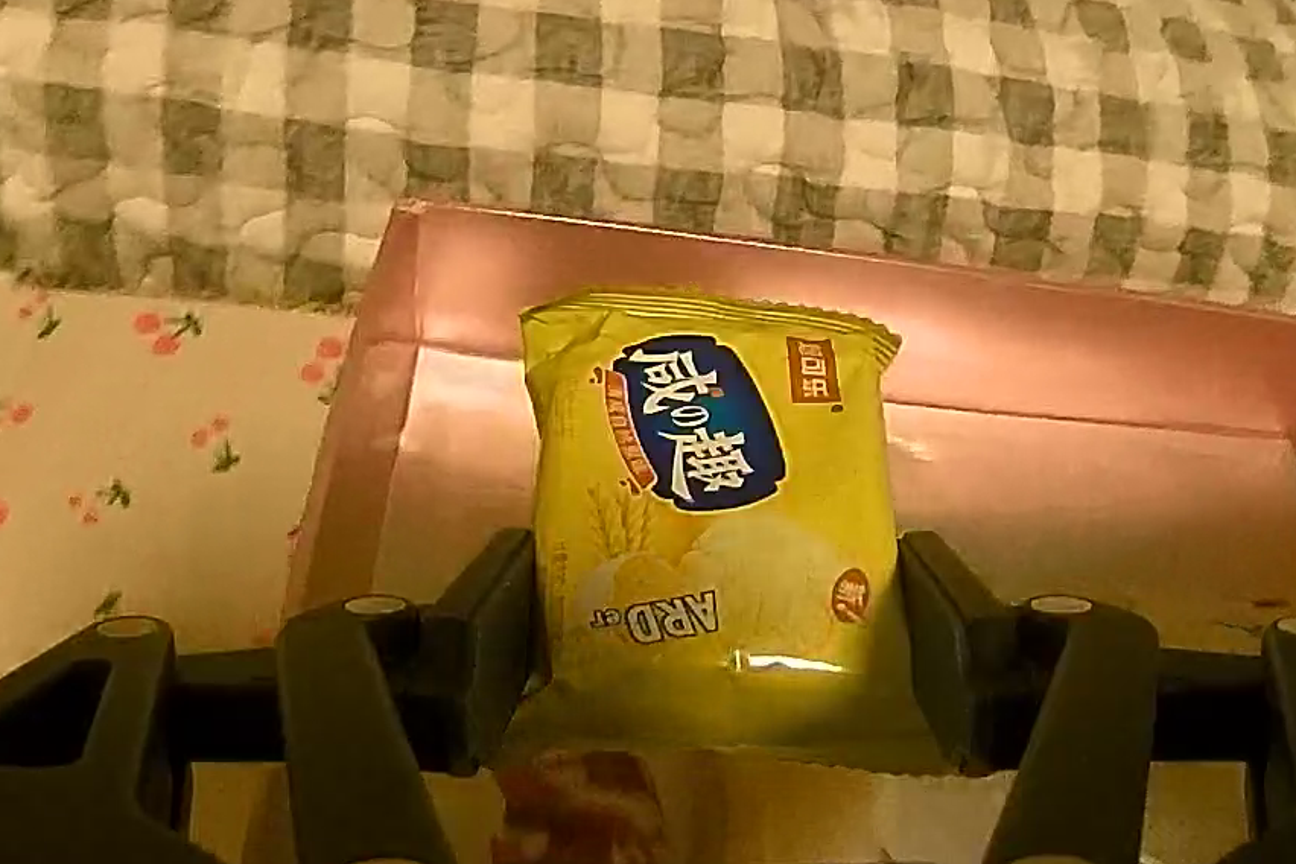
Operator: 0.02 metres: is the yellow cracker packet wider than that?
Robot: yes
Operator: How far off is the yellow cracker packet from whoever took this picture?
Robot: about 0.148 metres
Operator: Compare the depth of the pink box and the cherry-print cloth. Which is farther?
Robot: the pink box
